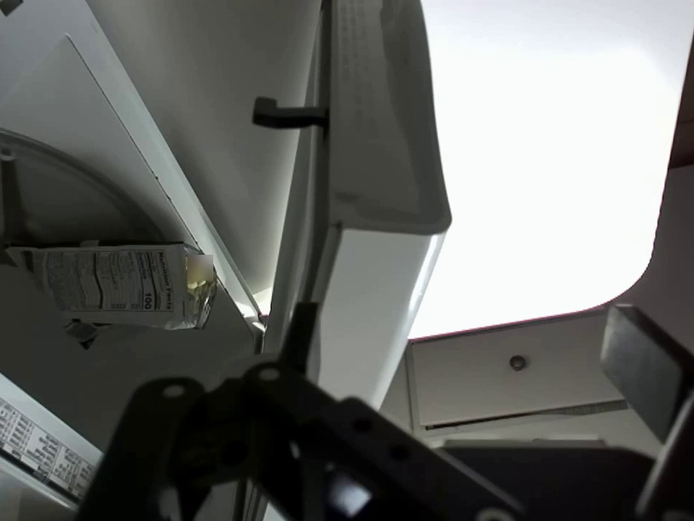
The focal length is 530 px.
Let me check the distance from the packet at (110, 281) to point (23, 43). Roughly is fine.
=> It comes to 205 mm.
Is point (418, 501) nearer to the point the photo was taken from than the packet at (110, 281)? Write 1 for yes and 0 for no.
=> 1
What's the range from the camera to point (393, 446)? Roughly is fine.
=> That's 85 mm.
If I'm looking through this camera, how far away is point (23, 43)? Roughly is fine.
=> Somewhere near 316 mm.
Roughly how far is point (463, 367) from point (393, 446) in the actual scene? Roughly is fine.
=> That's roughly 1254 mm.
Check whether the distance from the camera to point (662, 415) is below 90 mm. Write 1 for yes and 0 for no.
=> 0
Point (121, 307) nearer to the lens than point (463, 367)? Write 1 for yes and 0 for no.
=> 1
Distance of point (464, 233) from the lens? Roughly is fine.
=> It's about 554 mm away.
